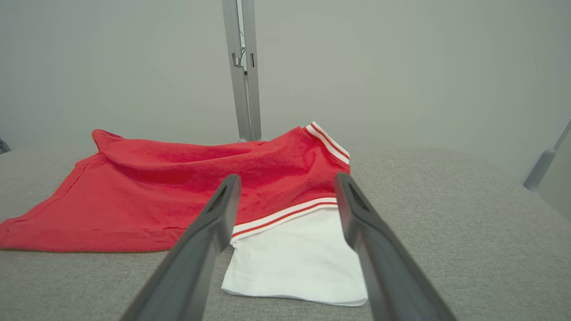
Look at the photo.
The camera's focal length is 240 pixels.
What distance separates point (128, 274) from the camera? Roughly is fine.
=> approx. 9 inches
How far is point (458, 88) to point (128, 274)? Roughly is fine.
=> approx. 34 inches
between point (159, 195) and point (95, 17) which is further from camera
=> point (95, 17)
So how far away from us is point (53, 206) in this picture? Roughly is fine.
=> approx. 12 inches
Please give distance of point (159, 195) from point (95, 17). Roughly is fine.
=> approx. 26 inches
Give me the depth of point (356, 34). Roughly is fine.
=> approx. 24 inches
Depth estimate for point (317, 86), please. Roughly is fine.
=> approx. 27 inches
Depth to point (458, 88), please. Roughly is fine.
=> approx. 27 inches
